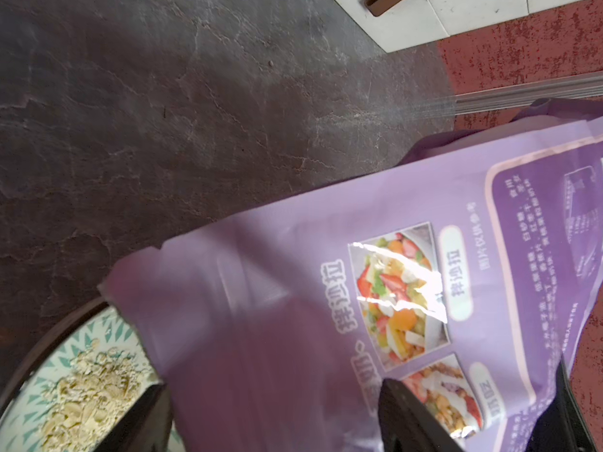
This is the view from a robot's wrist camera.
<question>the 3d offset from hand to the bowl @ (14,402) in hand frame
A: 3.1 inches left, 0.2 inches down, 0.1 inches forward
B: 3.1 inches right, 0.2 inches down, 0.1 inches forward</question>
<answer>A: 3.1 inches left, 0.2 inches down, 0.1 inches forward</answer>
